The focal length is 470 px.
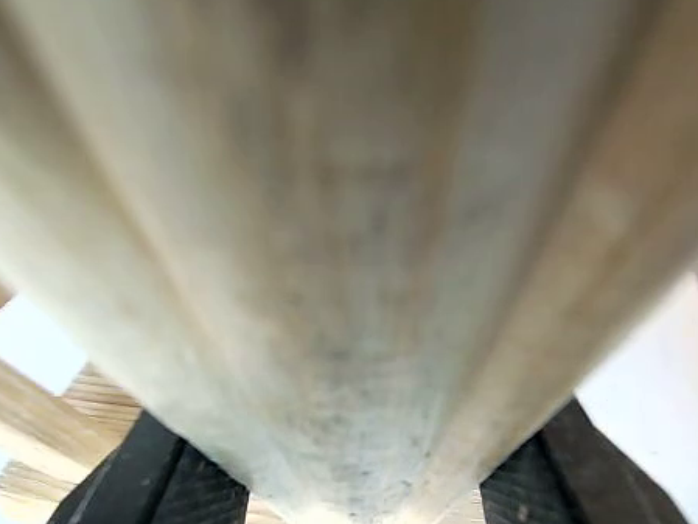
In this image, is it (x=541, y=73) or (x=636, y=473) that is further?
(x=636, y=473)

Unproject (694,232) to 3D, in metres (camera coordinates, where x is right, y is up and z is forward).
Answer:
(0.032, 0.003, 0.045)

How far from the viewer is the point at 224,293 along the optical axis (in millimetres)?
47

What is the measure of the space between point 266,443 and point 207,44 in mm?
49

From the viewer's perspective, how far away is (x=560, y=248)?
4.4cm

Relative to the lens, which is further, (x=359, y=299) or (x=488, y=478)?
(x=488, y=478)

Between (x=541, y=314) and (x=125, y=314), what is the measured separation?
44 mm

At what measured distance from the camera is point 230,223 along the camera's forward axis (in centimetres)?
4.2

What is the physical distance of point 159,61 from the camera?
0.114ft

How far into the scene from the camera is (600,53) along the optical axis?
0.035 meters

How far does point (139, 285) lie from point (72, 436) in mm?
173

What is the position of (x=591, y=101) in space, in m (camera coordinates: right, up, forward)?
(0.018, 0.012, 0.037)

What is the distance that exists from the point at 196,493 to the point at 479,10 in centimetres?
6.4

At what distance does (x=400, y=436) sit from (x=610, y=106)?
1.72 inches

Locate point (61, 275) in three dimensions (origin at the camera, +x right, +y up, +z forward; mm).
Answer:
(-28, -1, 47)

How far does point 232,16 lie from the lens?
33 millimetres

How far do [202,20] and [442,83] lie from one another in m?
0.017

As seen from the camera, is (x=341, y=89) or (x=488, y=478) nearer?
(x=341, y=89)

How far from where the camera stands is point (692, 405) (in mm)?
275

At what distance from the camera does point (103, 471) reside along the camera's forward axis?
0.059 m

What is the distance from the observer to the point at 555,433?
0.205ft
